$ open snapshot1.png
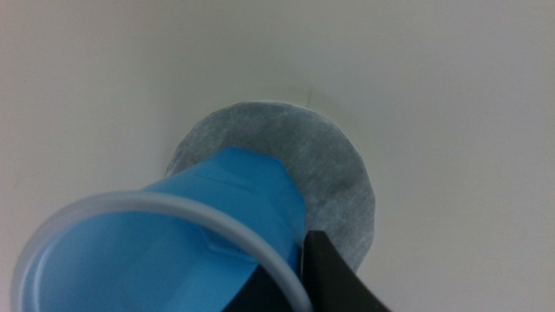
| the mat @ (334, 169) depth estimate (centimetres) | 14 |
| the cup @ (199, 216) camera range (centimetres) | 15 |
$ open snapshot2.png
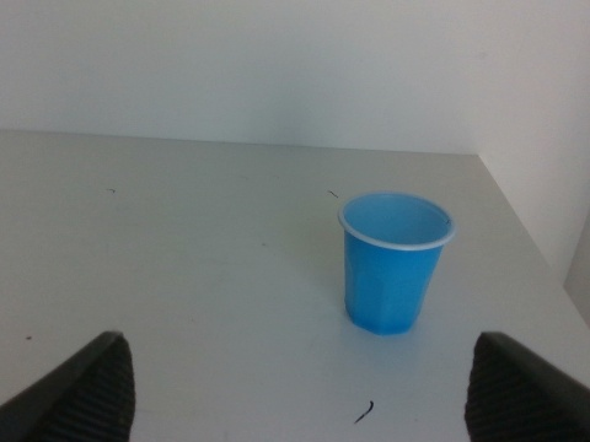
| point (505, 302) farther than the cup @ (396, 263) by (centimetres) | 8 |
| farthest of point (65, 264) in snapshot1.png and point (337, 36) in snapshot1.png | point (65, 264) in snapshot1.png |
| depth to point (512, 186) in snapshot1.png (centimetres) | 14 |
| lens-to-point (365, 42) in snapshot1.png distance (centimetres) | 14 |
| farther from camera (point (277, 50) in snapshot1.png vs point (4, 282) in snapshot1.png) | point (4, 282) in snapshot1.png |
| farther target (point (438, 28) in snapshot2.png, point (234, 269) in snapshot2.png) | point (438, 28) in snapshot2.png |
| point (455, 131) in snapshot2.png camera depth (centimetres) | 63 |
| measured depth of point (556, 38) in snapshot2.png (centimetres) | 58 |
